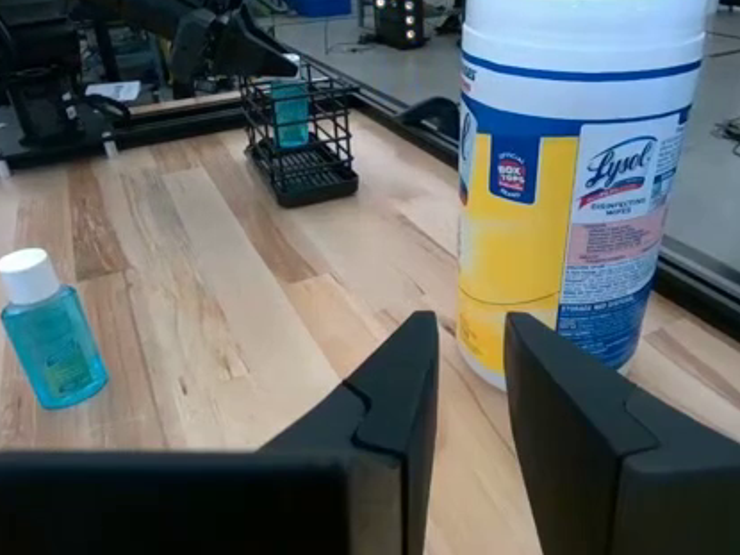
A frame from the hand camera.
A hand reaching in from which edge of the photo is less likely to knock the white cap located at x=27, y=277, right or left?
Answer:
right
If you cut the photo in half but wanted to keep the white cap located at x=27, y=277, which half would you keep, right or left?
Answer:
left
Is a right pan the correct fix for the white-lidded yellow tub located at x=580, y=163 being off-centre?
Answer:
yes
